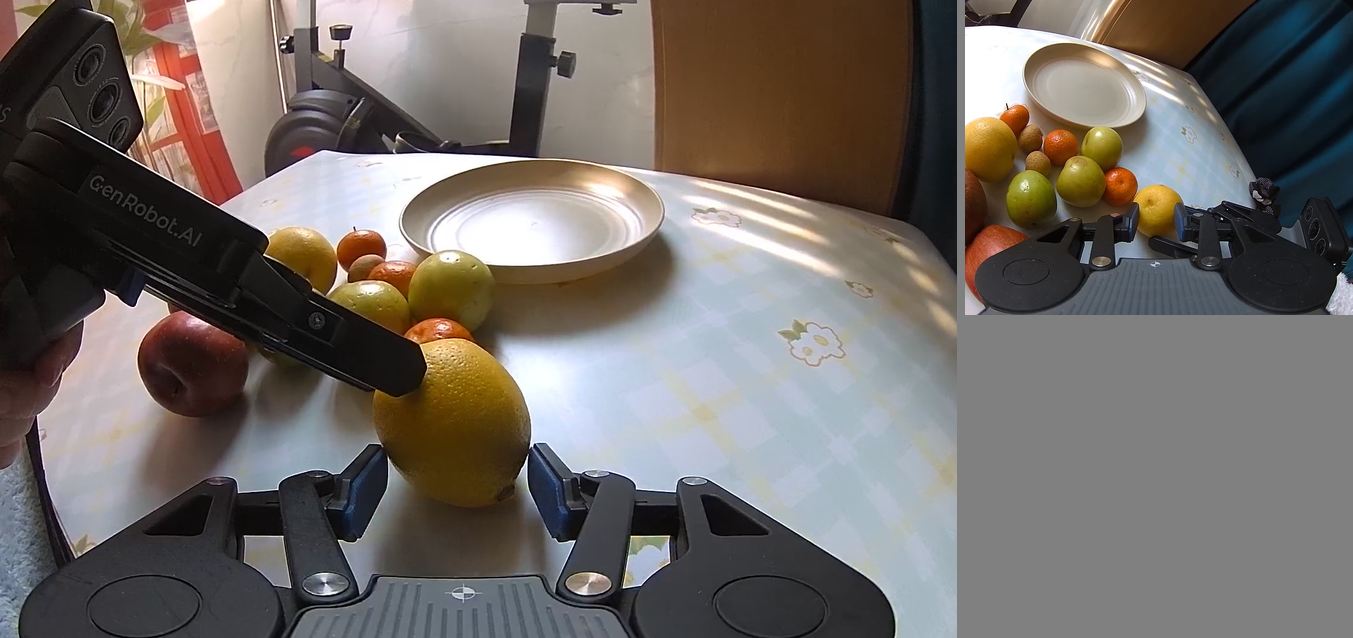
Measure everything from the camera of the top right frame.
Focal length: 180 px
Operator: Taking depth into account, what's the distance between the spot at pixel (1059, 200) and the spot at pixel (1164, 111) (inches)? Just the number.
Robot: 10.2
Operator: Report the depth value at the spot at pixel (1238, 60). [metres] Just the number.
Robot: 0.524
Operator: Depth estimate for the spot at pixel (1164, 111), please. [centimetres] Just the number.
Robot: 35.2
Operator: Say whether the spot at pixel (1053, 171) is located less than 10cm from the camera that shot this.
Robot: no
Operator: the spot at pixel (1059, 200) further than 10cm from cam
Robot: yes
